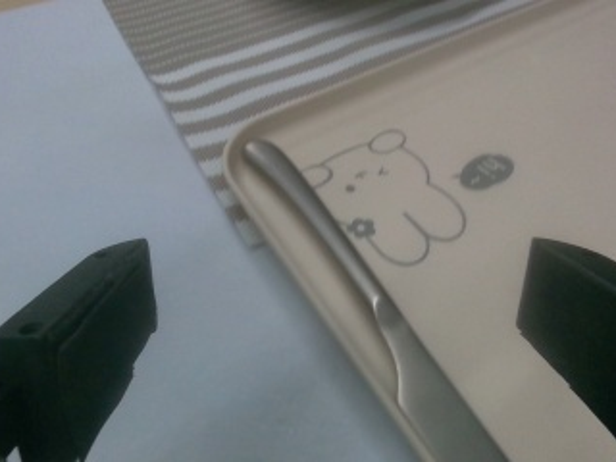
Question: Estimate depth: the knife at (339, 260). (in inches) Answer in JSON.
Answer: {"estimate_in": 7.0}

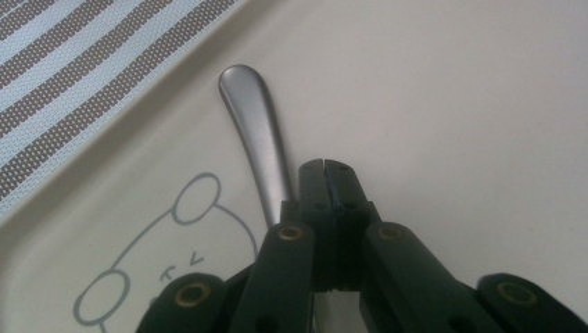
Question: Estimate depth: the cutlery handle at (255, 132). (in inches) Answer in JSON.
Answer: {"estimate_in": 4.7}

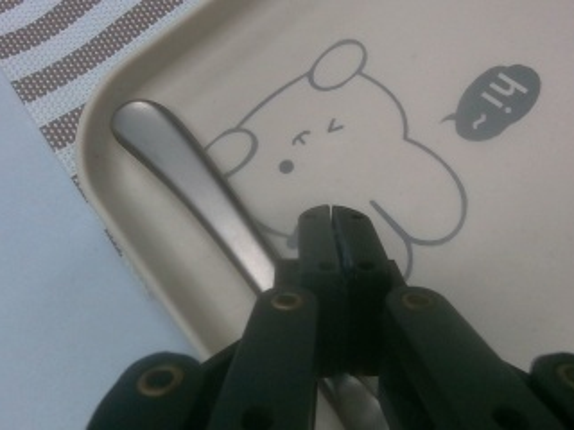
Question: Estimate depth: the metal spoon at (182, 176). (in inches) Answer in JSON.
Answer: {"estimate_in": 4.9}

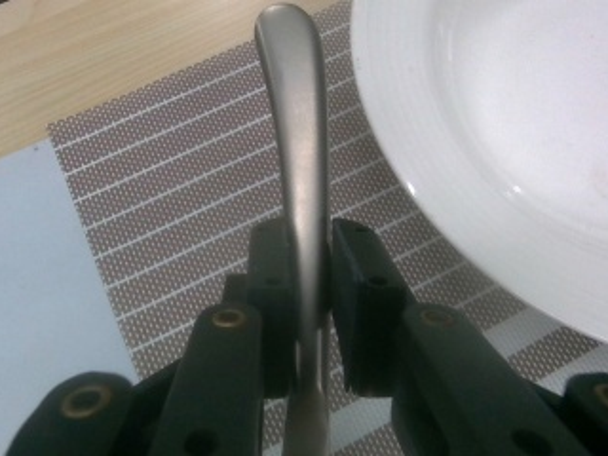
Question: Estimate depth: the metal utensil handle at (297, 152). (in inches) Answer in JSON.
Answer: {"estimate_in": 3.7}

